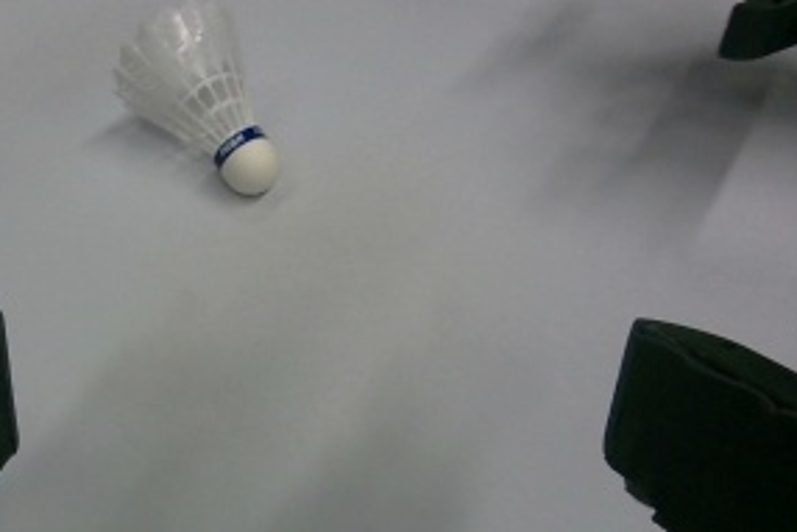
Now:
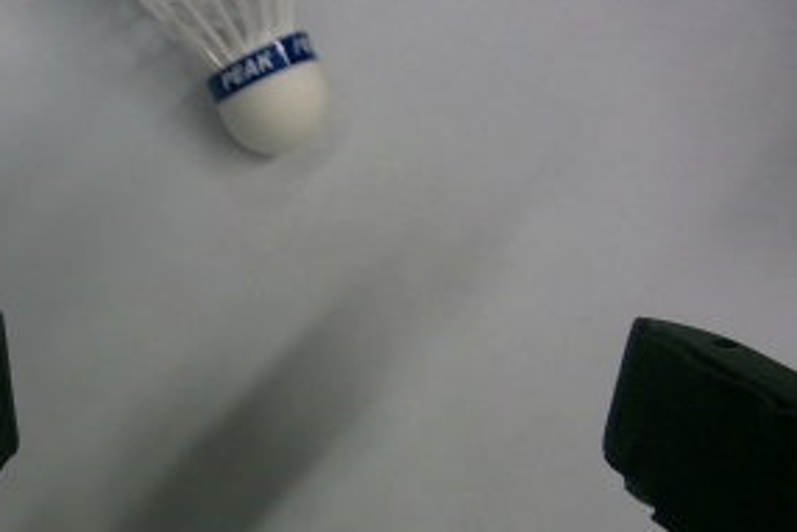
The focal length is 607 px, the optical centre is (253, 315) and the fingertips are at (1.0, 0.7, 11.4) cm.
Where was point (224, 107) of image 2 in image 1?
[223, 166]
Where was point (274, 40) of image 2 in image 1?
[243, 129]
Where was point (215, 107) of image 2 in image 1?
[219, 170]
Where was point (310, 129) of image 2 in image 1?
[274, 177]
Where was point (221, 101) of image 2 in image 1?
[221, 164]
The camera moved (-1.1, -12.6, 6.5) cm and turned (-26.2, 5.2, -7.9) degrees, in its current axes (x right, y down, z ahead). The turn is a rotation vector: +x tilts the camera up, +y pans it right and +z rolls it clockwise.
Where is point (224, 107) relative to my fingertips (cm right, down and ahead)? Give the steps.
Same point in image 1: (223, 166)
Lens distortion: small
Corrected for the turn = (223, 166) rotated by (26.2, -5.2, 7.9) degrees = (201, -205)
Disparity in y = -205 − 107 = -312 px
Pixels from centre = -205 − 315 = -520 px
Depth = (focal length × move down − pixels from centre × move ahead) ÷ disparity = (607 × (-12.6) − (-520) × 6.5) ÷ (-312) = (-7648.2 − (-3380)) ÷ (-312) = -4268.2 ÷ (-312) = 13.7 cm
Right of the camera = (x − centre x) × depth ÷ focal length = (224 − 253) × 13.7 ÷ 607 = -0.7 cm
Down from the camera = (y − centre y) × depth ÷ focal length = (107 − 315) × 13.7 ÷ 607 = -4.7 cm
Offset = (right, down, depth) − fingertips = (-0.7, -4.7, 13.7) − (1.0, 0.7, 11.4) = (-1.7, -5.4, 2.3) cm
Is that point where the fingertips would close? no
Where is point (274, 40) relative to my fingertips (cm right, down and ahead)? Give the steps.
Same point in image 1: (243, 129)
Lens distortion: small
Corrected for the turn = (243, 129) rotated by (26.2, -5.2, 7.9) degrees = (232, -261)
Disparity in y = -261 − 40 = -301 px
Pixels from centre = -261 − 315 = -576 px
Depth = (focal length × move down − pixels from centre × move ahead) ÷ disparity = (607 × (-12.6) − (-576) × 6.5) ÷ (-301) = (-7648.2 − (-3744)) ÷ (-301) = -3904.2 ÷ (-301) = 13.0 cm
Right of the camera = (x − centre x) × depth ÷ focal length = (274 − 253) × 13.0 ÷ 607 = 0.4 cm
Down from the camera = (y − centre y) × depth ÷ focal length = (40 − 315) × 13.0 ÷ 607 = -5.9 cm
Offset = (right, down, depth) − fingertips = (0.4, -5.9, 13.0) − (1.0, 0.7, 11.4) = (-0.6, -6.6, 1.6) cm
Is that point where the fingertips would close? no
